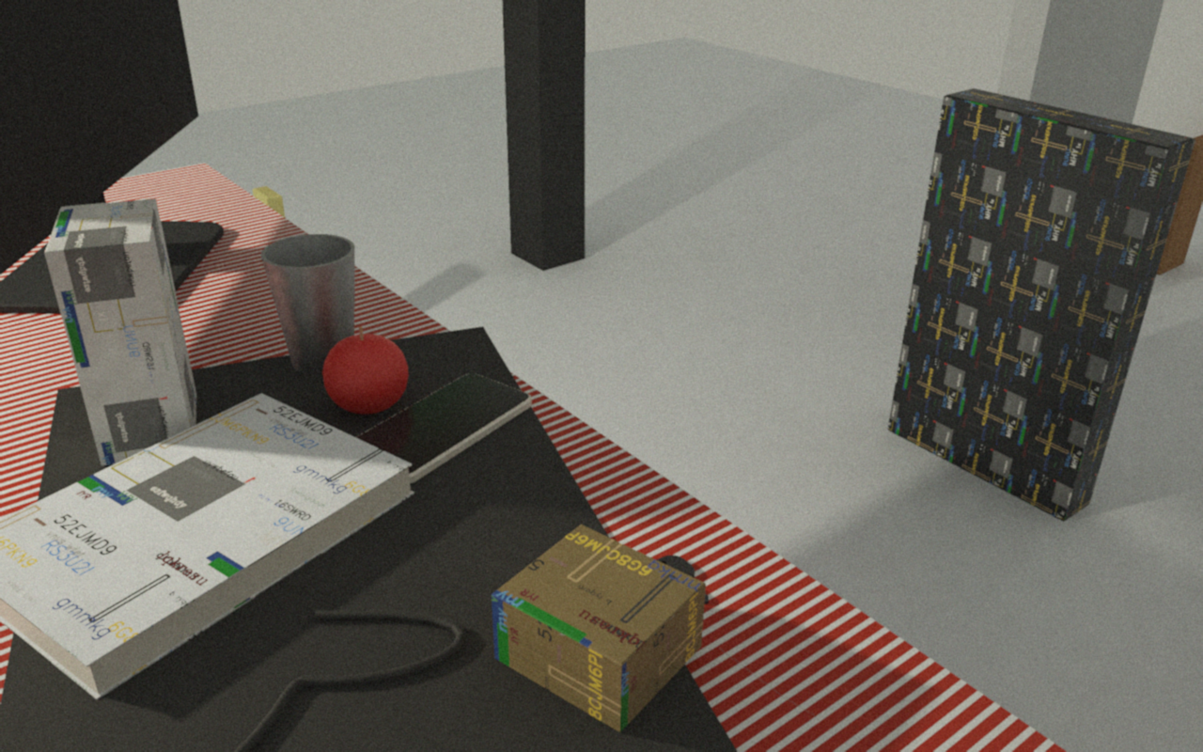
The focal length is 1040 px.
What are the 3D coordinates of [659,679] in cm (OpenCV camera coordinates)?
(3.1, 16.1, 55.1)

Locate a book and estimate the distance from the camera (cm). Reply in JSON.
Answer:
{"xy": [184, 536], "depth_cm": 63.0}

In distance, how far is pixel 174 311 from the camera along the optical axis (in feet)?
2.48

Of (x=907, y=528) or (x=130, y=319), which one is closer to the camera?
(x=130, y=319)

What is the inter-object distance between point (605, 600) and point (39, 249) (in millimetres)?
817

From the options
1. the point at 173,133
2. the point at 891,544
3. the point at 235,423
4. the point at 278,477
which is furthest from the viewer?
the point at 891,544

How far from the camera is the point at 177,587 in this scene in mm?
589

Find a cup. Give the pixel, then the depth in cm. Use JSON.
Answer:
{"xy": [312, 294], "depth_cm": 81.5}

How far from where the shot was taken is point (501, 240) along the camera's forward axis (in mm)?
3548

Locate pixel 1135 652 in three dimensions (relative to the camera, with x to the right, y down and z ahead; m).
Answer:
(0.950, 0.492, 1.847)

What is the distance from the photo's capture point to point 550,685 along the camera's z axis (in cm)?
55.3

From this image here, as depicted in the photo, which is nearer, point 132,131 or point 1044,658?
point 132,131

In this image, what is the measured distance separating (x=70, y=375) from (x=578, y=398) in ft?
5.90

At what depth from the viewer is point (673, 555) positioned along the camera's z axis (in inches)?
25.82

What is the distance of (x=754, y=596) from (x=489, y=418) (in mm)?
257

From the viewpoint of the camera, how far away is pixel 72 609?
0.57m

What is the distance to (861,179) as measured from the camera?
4.16 meters

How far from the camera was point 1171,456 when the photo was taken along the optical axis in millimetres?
2407

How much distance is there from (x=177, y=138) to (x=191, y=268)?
3.92m
